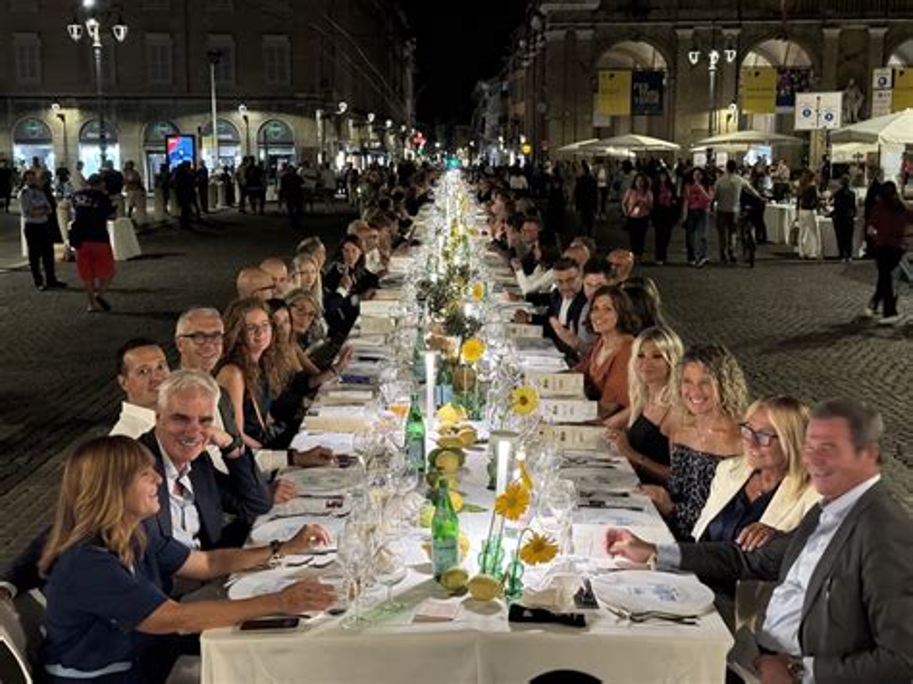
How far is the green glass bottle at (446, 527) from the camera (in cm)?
373.2
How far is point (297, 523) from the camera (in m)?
4.289
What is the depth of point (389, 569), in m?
3.620
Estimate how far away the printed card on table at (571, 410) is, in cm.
603.5
